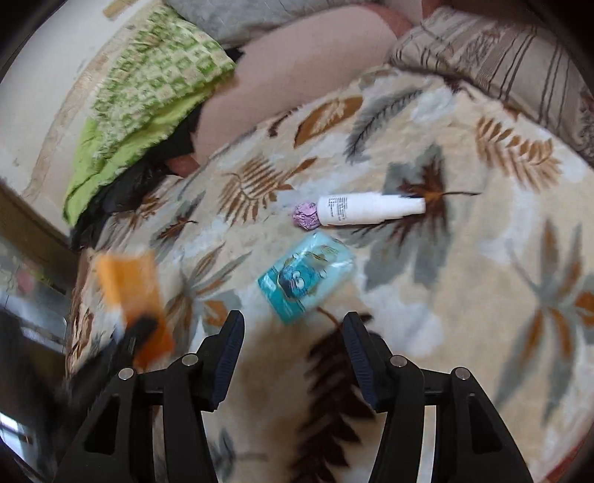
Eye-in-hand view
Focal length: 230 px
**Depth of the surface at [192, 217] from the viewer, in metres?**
~0.357 m.

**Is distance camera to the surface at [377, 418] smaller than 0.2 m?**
Yep.

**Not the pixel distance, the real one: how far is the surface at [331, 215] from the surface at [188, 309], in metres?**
~0.195 m.

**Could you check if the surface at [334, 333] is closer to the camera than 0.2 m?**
Yep.

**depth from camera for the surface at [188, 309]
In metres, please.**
~0.249 m.

